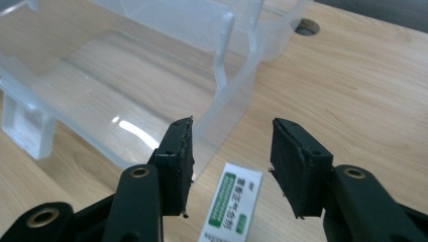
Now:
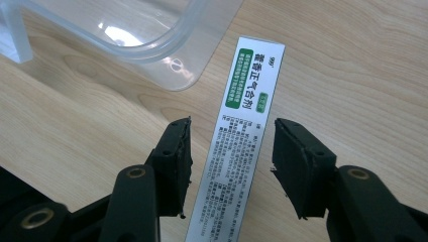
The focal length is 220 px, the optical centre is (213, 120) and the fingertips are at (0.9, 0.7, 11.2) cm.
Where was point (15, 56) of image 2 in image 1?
[35, 153]
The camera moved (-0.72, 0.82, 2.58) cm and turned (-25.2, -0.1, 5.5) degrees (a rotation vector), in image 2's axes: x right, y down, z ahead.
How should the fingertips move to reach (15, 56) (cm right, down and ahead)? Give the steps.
Same point in image 1: (35, 153)
Lens distortion: small
Corrected for the turn = (35, 153) rotated by (25.2, 0.1, -5.5) degrees = (32, 72)
Disparity in x = 32 − 15 = 17 px
Pixels from centre = 32 − 213 = -181 px
Depth = (focal length × move right − pixels from centre × move ahead) ÷ disparity = (220 × (-0.72) − (-181) × 2.58) ÷ 17 = (-158.4 − (-466.98)) ÷ 17 = 308.58 ÷ 17 = 18.2 cm
Right of the camera = (x − centre x) × depth ÷ focal length = (15 − 213) × 18.2 ÷ 220 = -16.4 cm
Down from the camera = (y − centre y) × depth ÷ focal length = (56 − 120) × 18.2 ÷ 220 = -5.3 cm
Offset = (right, down, depth) − fingertips = (-16.4, -5.3, 18.2) − (0.9, 0.7, 11.2) = (-17.3, -6.0, 7.0) cm
Between the fingers? no
